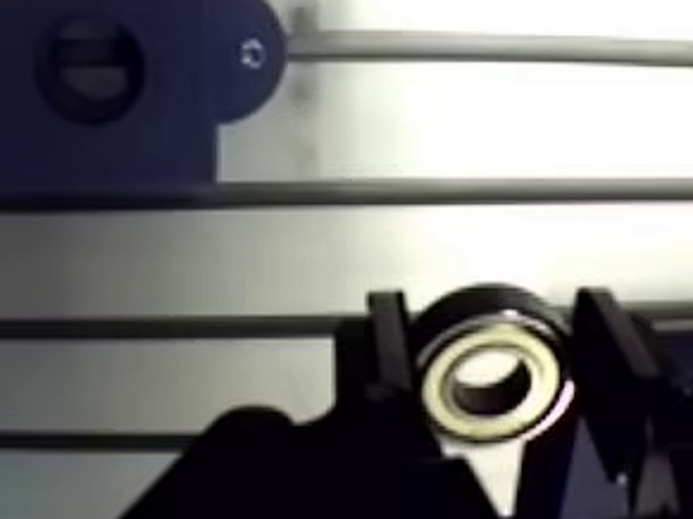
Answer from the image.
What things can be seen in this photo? A ball bearing, black gripper fingers, a dark-blue block with a round hole, and a pale metallic surface with dark grooves are in view.
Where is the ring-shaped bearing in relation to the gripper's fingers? The bearing is between the two black gripper fingers.
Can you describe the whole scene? A black gripper at the bottom of the view has a round bearing with a yellowish face between its fingers. Behind it is a pale, brightly lit surface crossed by dark horizontal grooves. A dark-blue part with a round hole and a rounded tab sits at the upper left.
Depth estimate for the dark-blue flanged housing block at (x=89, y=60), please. Its depth is about 27.1 centimetres.
